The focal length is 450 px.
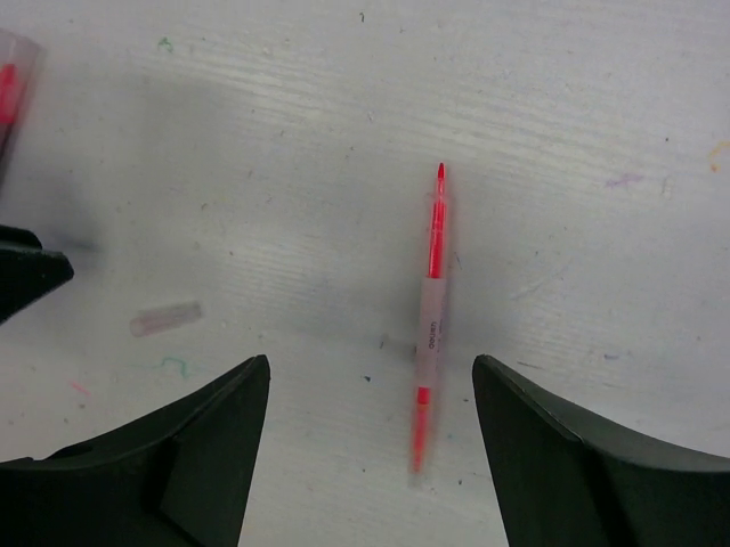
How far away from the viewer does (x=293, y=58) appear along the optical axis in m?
0.18

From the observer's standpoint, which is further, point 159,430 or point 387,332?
point 387,332

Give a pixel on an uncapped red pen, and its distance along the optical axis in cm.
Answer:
[432,325], 18.7 cm

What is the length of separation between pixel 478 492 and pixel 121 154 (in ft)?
0.75

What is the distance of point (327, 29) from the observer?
0.18 metres

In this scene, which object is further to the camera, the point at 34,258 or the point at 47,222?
the point at 47,222

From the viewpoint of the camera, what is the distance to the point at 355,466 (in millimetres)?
217

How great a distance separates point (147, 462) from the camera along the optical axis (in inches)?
2.73

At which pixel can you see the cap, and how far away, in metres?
(165,318), 0.217 metres

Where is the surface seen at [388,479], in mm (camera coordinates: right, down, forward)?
(7, 96, 216)

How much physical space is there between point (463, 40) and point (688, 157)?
3.72 inches

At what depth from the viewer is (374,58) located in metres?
0.17

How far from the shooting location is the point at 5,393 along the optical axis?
24.5 centimetres

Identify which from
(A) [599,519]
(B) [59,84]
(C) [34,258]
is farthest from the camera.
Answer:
(B) [59,84]

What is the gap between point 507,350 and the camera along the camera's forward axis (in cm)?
19.2

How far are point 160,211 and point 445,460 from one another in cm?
17.5

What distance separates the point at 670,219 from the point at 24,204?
11.36 inches

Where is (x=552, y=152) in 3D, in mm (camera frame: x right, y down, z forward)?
(69, -50, 172)

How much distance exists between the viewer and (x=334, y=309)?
0.20m
